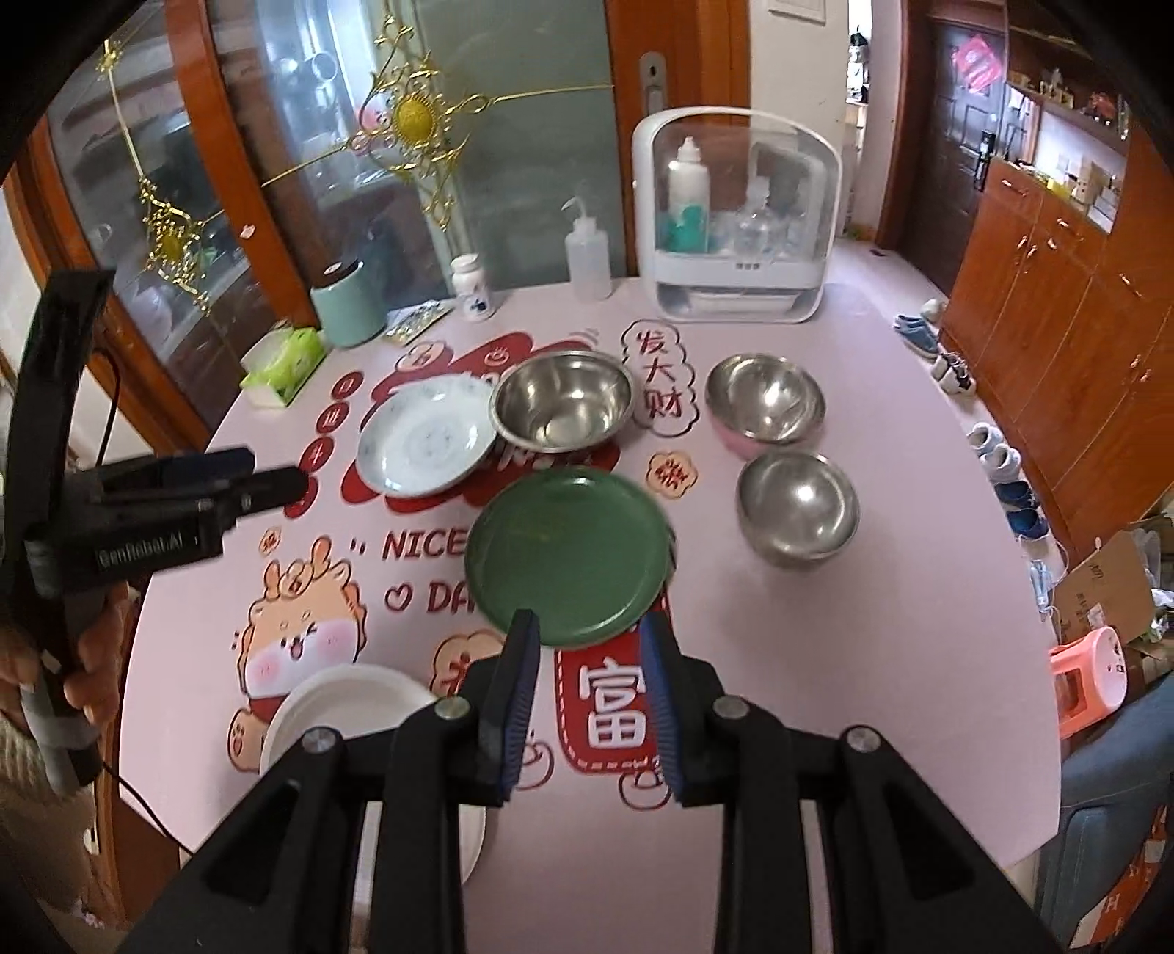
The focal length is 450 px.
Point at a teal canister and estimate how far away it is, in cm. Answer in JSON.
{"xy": [348, 310], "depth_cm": 59.0}
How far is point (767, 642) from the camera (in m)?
0.335
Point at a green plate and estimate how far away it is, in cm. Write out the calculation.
Location: (572, 544)
Edges: (472, 527), (663, 584)
Size in the image = √((663 − 472)² + (584 − 527)²) = 199 px
Real size ≈ 17.8 cm
Distance = focal length × real size / size in the image = 450 × 17.8 / 199 = 40.3 cm
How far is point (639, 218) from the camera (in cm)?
49.2
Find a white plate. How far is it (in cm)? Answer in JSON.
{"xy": [430, 432], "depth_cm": 49.4}
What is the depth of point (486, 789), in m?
0.060
